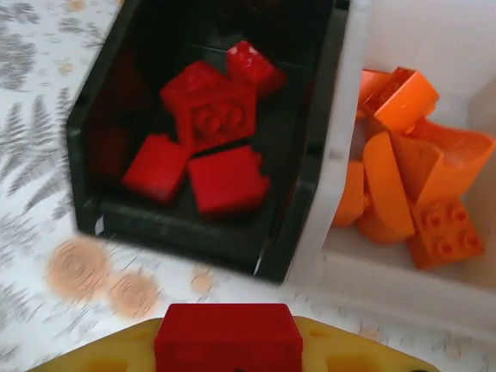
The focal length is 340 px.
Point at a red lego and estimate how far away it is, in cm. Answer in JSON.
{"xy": [229, 357], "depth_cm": 8.1}
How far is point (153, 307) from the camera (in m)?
0.206
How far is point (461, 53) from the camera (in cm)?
21.2
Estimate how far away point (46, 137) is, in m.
0.245
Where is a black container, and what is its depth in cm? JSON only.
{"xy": [157, 36], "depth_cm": 21.2}
